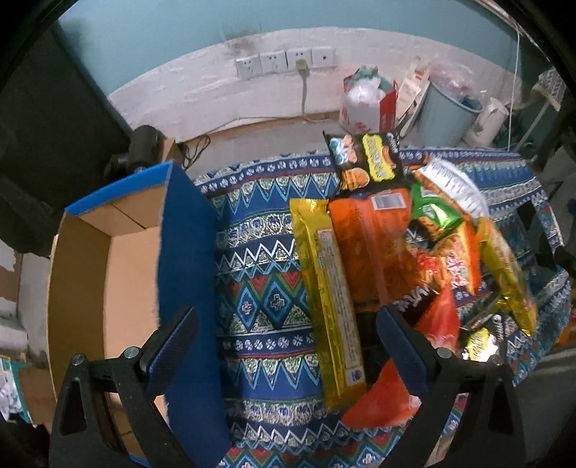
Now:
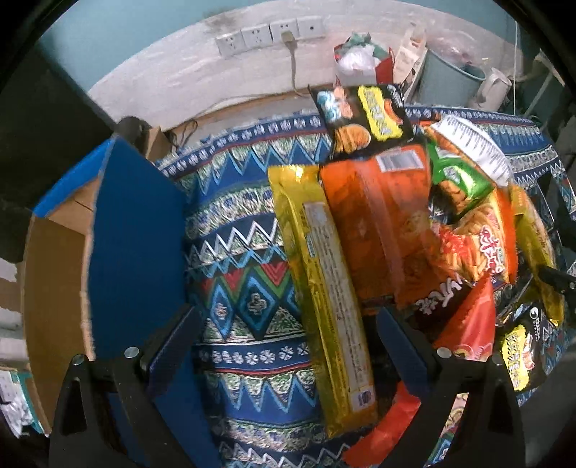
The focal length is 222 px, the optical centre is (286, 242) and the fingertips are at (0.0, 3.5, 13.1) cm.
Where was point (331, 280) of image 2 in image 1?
[334, 285]
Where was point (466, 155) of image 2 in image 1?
[445, 194]
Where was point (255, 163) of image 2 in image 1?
[278, 193]
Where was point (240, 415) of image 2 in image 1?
[255, 394]
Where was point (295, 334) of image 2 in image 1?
[304, 326]
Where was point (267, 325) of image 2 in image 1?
[284, 318]
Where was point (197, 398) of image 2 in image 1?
[217, 382]
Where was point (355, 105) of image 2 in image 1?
[359, 151]
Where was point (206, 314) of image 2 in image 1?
[233, 311]
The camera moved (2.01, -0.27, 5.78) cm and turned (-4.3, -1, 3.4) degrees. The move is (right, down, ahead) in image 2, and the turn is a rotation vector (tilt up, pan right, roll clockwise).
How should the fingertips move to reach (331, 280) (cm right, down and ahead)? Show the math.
In image 1: (334, 285)
Lens distortion: too large to triangulate
Estimated depth ≈ 14.1 cm
Right of the camera ≈ 3.0 cm
Down from the camera ≈ 2.5 cm
Offset = (right, down, depth) − fingertips = (3.0, 2.5, 14.1) − (0.0, 3.5, 13.1) = (3.0, -1.0, 1.0) cm
Between the fingers? maybe
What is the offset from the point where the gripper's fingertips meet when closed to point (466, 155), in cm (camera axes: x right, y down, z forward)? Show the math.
In image 1: (445, 194)
Lens distortion: too large to triangulate
Estimated depth ≈ 14.8 cm
Right of the camera ≈ 17.3 cm
Down from the camera ≈ -8.3 cm
Offset = (right, down, depth) − fingertips = (17.3, -8.3, 14.8) − (0.0, 3.5, 13.1) = (17.3, -11.8, 1.7) cm
Between the fingers? no
